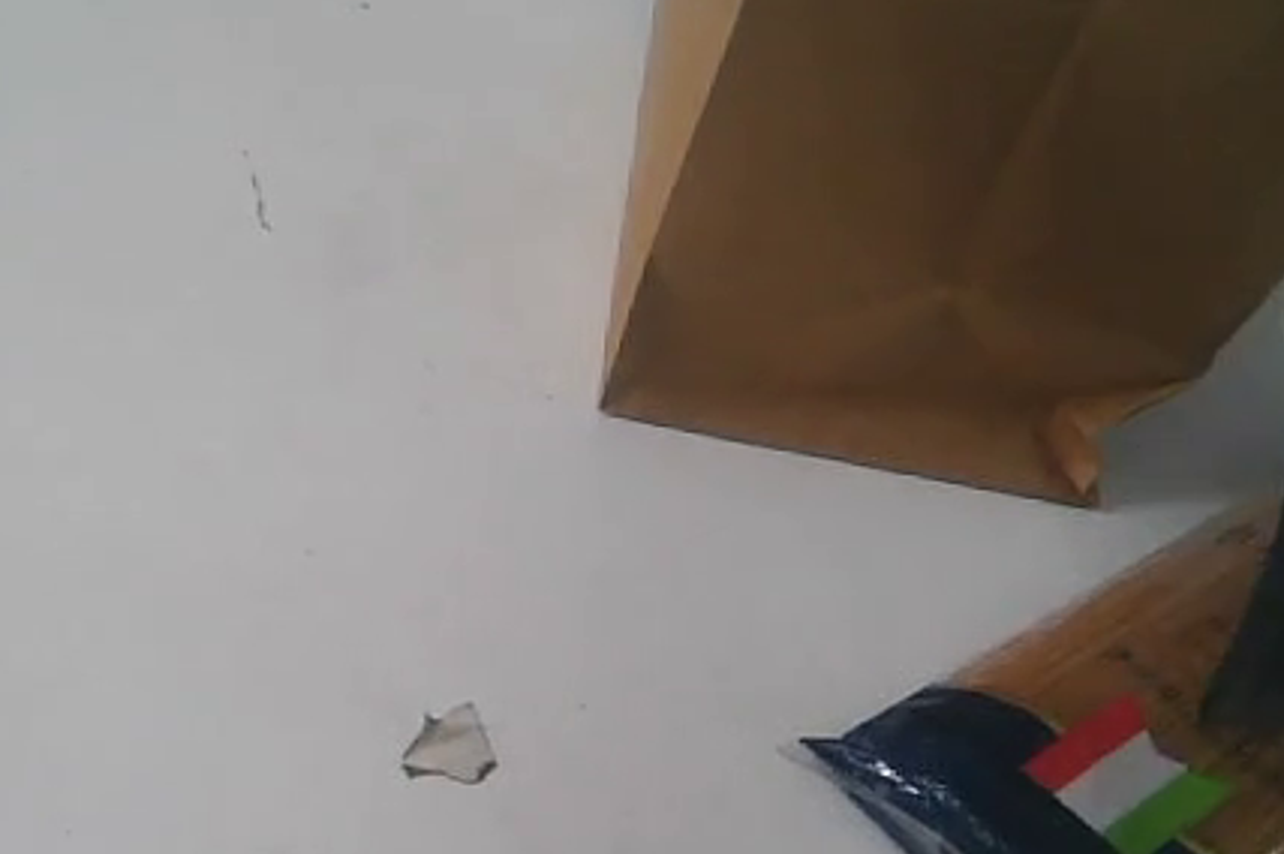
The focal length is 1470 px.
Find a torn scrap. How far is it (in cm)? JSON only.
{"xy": [449, 750], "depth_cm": 33.4}
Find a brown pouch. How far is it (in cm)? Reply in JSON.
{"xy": [951, 211], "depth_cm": 35.8}
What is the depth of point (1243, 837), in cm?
30.9
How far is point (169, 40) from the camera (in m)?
0.521
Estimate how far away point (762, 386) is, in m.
0.413
